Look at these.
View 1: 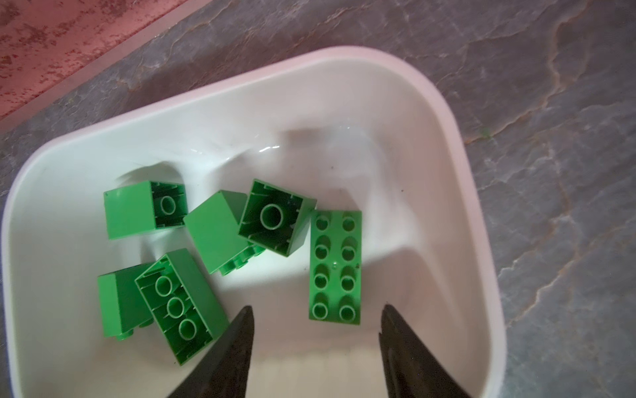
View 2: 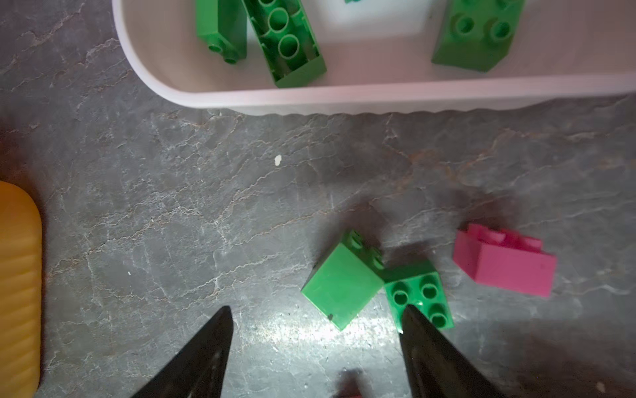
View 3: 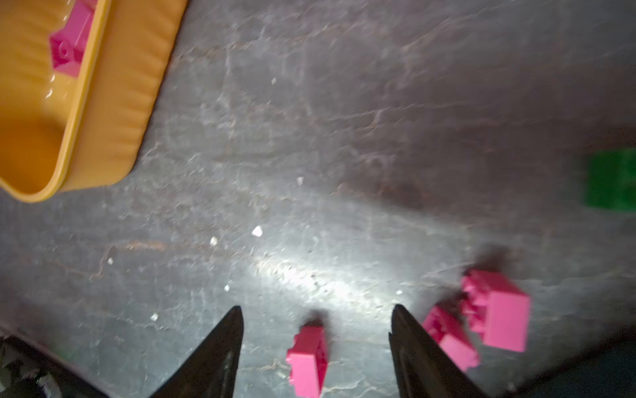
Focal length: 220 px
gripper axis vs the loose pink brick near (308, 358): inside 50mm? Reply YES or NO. NO
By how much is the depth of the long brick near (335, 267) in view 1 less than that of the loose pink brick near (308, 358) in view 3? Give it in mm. 28mm
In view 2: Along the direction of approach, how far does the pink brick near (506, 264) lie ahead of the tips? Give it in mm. 20mm
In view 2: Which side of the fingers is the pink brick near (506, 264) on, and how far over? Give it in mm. right: 95mm
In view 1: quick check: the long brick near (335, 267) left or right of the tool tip right
